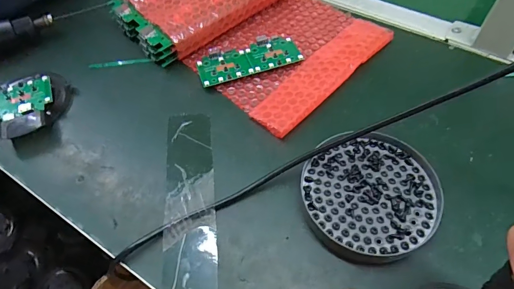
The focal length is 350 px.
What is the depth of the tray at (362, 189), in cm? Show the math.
Endpoints: (301, 197), (443, 197)
Actual span ≈ 12.4 cm
Apparent span = 443 − 301 = 142 px
Distance = focal length × actual span ÷ apparent span = 350 × 12.4 ÷ 142 = 30.6 cm
